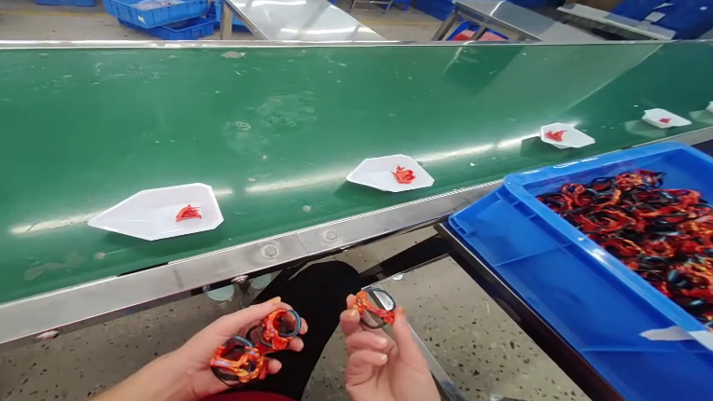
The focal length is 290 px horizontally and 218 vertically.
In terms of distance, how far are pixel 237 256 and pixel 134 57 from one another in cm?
57.0

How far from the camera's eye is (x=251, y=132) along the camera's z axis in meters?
0.439

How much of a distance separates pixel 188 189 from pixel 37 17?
8.586ft

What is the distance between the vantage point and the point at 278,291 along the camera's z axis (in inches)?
24.29

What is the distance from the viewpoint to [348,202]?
423mm

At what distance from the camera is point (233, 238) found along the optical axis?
328 mm

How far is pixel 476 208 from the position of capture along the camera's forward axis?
43.9 cm

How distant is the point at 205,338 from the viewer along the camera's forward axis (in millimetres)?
252

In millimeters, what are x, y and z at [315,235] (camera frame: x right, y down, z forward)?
(-50, 56, 355)

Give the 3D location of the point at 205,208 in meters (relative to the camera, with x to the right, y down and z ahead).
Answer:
(-0.171, 0.014, 0.305)

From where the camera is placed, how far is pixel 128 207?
0.268 meters

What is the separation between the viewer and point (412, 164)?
1.605 ft

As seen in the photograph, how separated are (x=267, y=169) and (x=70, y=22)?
2.435 meters

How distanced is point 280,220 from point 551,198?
390 mm

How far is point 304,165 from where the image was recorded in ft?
1.433

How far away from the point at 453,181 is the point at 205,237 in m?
0.405

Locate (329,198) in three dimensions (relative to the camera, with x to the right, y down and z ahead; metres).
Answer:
(-0.040, -0.004, 0.411)

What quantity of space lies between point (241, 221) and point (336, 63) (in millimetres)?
600
